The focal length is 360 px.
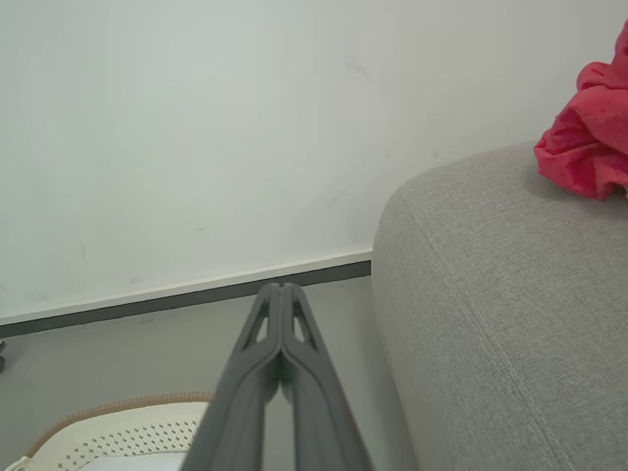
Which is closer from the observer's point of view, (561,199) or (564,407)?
(564,407)

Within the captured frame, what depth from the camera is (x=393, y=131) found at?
66.7 cm

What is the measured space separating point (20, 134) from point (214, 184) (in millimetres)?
361

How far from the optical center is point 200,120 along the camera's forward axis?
2.074 feet

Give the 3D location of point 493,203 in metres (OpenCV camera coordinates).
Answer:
(0.164, -0.029, 0.343)

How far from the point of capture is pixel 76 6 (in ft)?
1.752

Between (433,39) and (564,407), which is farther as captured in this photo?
(433,39)

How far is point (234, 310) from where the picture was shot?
31.47 inches

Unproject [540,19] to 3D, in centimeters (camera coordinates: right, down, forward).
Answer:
(34.7, -33.3, 59.2)

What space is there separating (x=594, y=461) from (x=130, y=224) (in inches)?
30.56

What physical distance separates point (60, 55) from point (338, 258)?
62.1cm

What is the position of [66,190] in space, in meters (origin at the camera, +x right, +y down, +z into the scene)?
(-0.494, -0.091, 0.675)

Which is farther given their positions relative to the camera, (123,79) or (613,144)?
(123,79)

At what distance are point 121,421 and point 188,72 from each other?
55.1cm

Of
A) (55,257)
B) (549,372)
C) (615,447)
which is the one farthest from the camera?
(55,257)

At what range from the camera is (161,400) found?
1.479ft

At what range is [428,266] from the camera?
0.336 metres

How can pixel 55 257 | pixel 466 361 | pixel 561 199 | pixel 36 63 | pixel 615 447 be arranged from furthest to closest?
pixel 55 257, pixel 36 63, pixel 561 199, pixel 466 361, pixel 615 447

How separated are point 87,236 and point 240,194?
0.354 meters

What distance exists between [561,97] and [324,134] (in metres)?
0.409

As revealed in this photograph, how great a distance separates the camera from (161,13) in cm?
55.0

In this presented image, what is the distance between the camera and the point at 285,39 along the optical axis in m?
0.581

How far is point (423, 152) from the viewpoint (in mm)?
690
